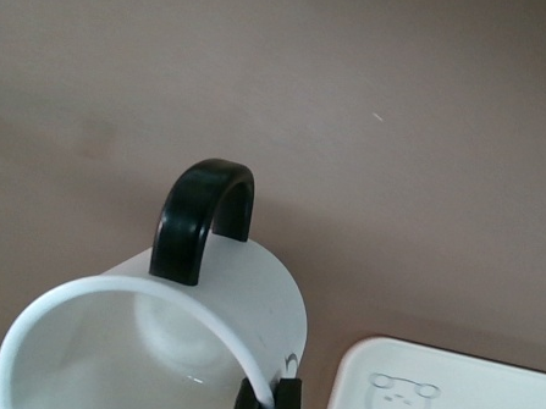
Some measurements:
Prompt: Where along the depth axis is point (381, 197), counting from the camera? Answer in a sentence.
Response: Point (381, 197) has a depth from the camera of 14.6 inches.

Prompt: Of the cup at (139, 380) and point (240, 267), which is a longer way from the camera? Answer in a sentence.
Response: When the cup at (139, 380) and point (240, 267) are compared by camera distance, the farther is the cup at (139, 380).

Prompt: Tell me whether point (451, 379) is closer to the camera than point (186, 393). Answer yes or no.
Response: No.

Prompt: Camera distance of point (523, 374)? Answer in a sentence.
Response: The range from the camera to point (523, 374) is 15.1 inches.

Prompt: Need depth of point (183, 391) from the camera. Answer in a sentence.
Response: The image puts point (183, 391) at a depth of 9.0 inches.

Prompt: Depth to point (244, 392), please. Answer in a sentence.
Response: From the viewpoint of this photo, point (244, 392) is 5.8 inches away.

